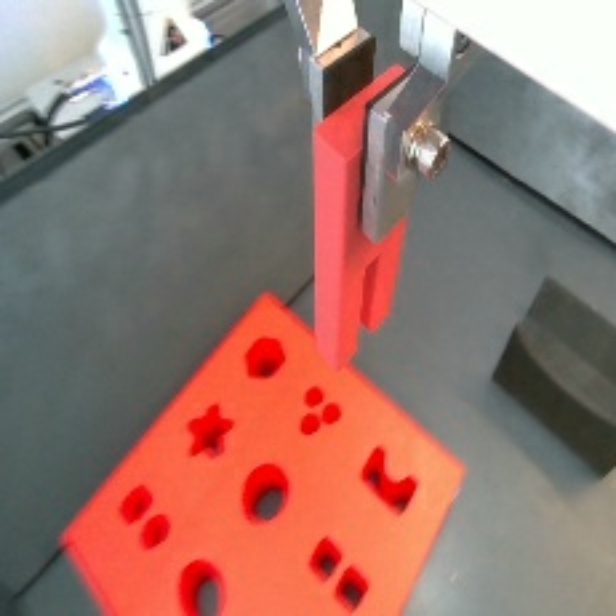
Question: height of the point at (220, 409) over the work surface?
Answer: It's 0.047m up.

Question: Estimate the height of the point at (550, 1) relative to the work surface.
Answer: It's 0.365m up.

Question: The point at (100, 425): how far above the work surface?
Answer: It's 0.038m up.

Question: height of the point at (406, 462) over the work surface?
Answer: It's 0.049m up.

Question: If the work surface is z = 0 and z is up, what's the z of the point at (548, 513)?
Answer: Its height is 0.000m.

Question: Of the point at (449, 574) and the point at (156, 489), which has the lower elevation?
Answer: The point at (449, 574) is lower.

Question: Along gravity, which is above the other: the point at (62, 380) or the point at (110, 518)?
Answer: It's the point at (62, 380).

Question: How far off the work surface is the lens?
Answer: It's 0.397m up.

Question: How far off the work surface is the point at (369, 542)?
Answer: It's 0.049m up.

